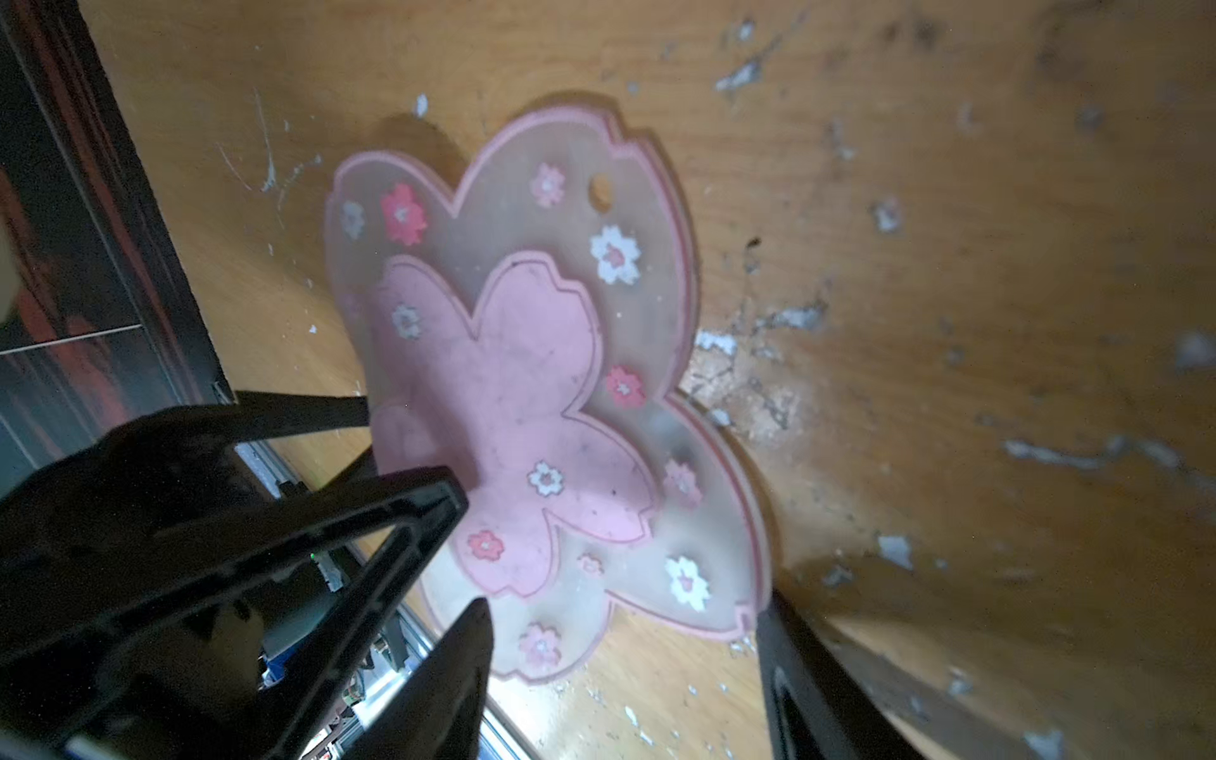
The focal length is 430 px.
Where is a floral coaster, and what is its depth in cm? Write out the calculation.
Location: (517, 289)
Endpoints: (483, 149), (603, 632)
Size in the image = √((603 - 483)² + (632 - 149)²) = 498 px
True size ≈ 13.2 cm
Depth = focal length · true size / size in the image = 430 · 13.2 / 498 = 11.4 cm
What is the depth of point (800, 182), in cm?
6.4
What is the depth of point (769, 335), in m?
0.074
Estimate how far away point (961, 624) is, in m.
0.070
